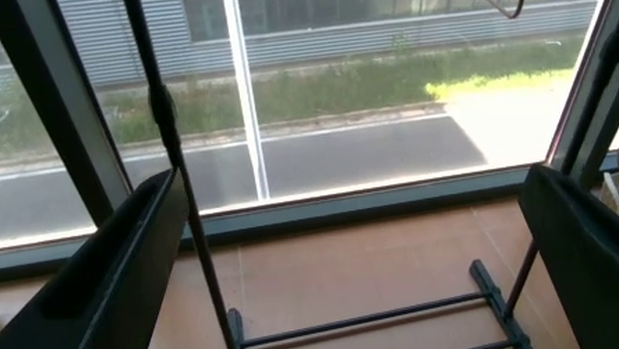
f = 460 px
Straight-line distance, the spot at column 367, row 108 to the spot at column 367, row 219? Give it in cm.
about 22.7 cm
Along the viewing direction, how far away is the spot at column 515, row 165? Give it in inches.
about 41.5 in
